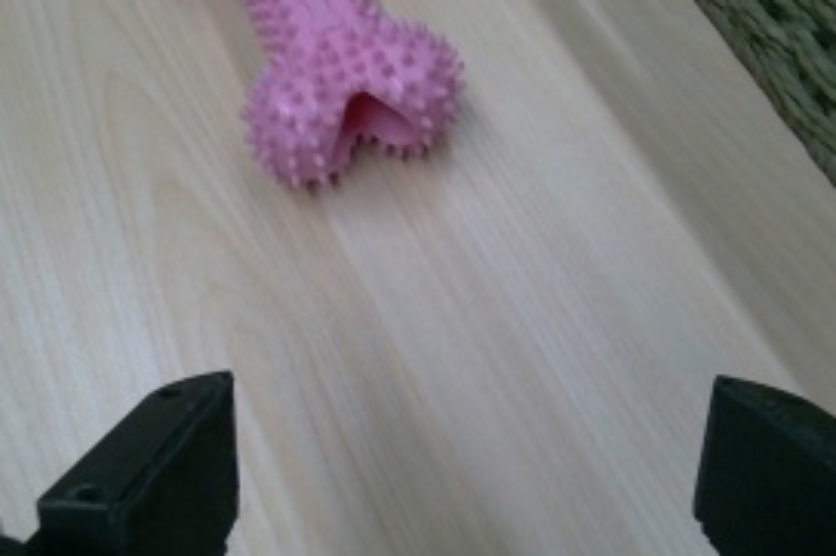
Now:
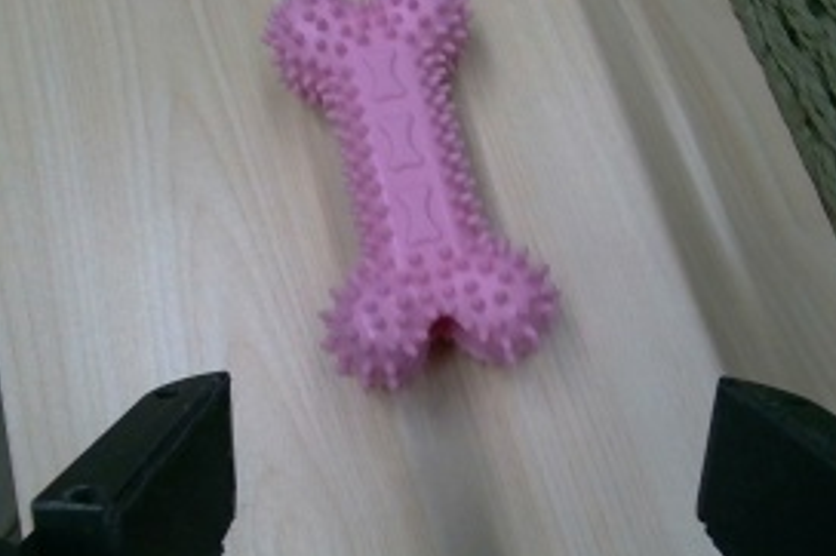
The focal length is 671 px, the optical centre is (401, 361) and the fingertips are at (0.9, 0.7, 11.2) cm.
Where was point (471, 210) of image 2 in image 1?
[369, 4]
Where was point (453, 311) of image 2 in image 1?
[365, 83]
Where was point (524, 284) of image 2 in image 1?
[427, 49]
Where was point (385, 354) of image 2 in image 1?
[306, 124]
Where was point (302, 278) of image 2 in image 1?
[214, 106]
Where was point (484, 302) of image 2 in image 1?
[392, 66]
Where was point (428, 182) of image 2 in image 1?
out of view
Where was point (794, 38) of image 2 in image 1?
out of view
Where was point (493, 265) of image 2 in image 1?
[396, 37]
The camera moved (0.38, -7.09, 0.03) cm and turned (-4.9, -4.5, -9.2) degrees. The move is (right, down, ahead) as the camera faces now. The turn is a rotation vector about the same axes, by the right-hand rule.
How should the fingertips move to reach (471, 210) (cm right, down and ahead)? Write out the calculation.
In image 1: (369, 4)
Lens distortion: small
With the camera's turn undone = (369, 4) rotated by (4.9, 4.5, 9.2) degrees = (487, -70)
Parallax in y = -70 - 210 = -280 px
Pixels from centre = -70 - 361 = -431 px
Depth = (focal length * move down - pixels from centre * move ahead) / parallax = (671 * (-7.09) - (-431) * 0.03) / (-280) = (-4757.39 - (-12.93)) / (-280) = -4744.46 / (-280) = 16.9 cm
Right of the camera = (x - centre x) * depth / focal length = (471 - 401) * 16.9 / 671 = 1.8 cm
Down from the camera = (y - centre y) * depth / focal length = (210 - 361) * 16.9 / 671 = -3.8 cm
Offset = (right, down, depth) - fingertips = (1.8, -3.8, 16.9) - (0.9, 0.7, 11.2) = (0.9, -4.5, 5.7) cm
Between the fingers? no
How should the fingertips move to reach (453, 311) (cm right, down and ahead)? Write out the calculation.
In image 1: (365, 83)
Lens distortion: small
With the camera's turn undone = (365, 83) rotated by (4.9, 4.5, 9.2) degrees = (469, 15)
Parallax in y = 15 - 311 = -296 px
Pixels from centre = 15 - 361 = -346 px
Depth = (focal length * move down - pixels from centre * move ahead) / parallax = (671 * (-7.09) - (-346) * 0.03) / (-296) = (-4757.39 - (-10.38)) / (-296) = -4747.01 / (-296) = 16.0 cm
Right of the camera = (x - centre x) * depth / focal length = (453 - 401) * 16.0 / 671 = 1.2 cm
Down from the camera = (y - centre y) * depth / focal length = (311 - 361) * 16.0 / 671 = -1.2 cm
Offset = (right, down, depth) - fingertips = (1.2, -1.2, 16.0) - (0.9, 0.7, 11.2) = (0.3, -1.9, 4.8) cm
Between the fingers? no
